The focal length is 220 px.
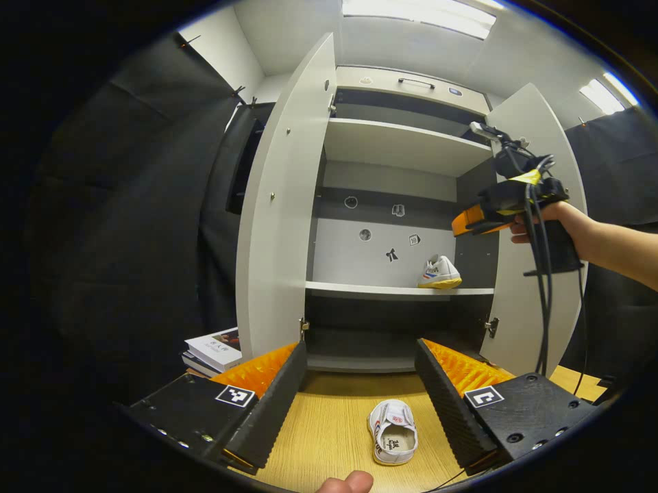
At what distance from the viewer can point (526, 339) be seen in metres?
0.253

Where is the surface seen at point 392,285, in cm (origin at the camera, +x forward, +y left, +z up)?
(65.8, -19.7, -14.2)

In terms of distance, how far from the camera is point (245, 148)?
21.4cm

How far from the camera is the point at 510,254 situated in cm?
34.8

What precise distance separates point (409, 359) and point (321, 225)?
0.491m

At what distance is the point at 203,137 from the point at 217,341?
847 millimetres

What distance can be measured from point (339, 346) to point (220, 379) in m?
0.473

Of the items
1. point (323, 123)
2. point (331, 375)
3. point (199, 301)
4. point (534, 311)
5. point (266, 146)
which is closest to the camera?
point (266, 146)

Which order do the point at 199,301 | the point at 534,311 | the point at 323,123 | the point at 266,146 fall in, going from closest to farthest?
1. the point at 266,146
2. the point at 534,311
3. the point at 323,123
4. the point at 199,301

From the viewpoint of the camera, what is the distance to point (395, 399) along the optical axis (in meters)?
0.387

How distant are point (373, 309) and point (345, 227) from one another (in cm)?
30.2

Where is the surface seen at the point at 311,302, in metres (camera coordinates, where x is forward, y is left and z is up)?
(0.658, 0.058, -0.194)

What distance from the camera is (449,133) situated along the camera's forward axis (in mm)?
563

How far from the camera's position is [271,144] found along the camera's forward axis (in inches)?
7.60

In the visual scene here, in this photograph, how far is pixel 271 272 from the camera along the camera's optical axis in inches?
9.53

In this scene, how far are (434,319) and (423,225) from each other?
35.8cm

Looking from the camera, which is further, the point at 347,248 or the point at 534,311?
the point at 347,248

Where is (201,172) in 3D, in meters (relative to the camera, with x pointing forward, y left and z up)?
(0.743, 0.537, 0.335)

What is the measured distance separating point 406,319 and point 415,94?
78.0 cm

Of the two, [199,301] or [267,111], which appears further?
[267,111]

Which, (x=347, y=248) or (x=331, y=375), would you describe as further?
(x=347, y=248)

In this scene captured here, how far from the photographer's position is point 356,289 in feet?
1.327

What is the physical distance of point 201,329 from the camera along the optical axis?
0.739 m
